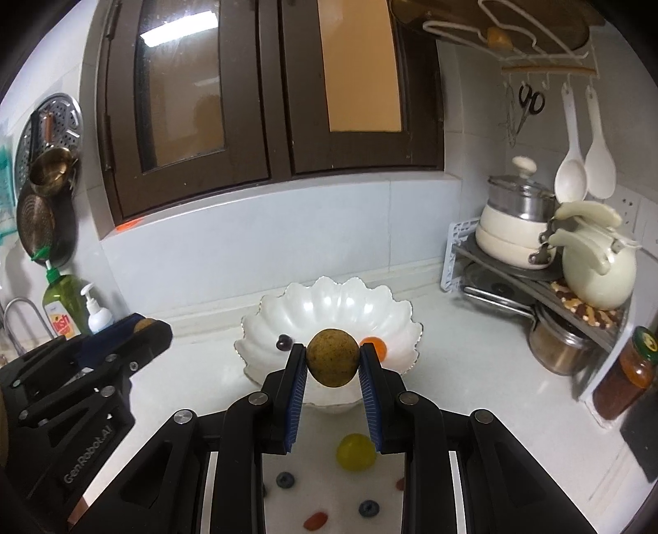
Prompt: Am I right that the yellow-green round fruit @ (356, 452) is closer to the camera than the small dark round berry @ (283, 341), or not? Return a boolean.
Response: True

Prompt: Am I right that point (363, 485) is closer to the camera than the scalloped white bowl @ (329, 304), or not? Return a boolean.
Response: True

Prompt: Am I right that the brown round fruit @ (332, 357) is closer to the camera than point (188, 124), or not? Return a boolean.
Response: True

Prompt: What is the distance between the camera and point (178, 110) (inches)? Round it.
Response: 14 in.

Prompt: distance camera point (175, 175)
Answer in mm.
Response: 397 mm.

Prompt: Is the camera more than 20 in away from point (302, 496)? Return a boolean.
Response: False

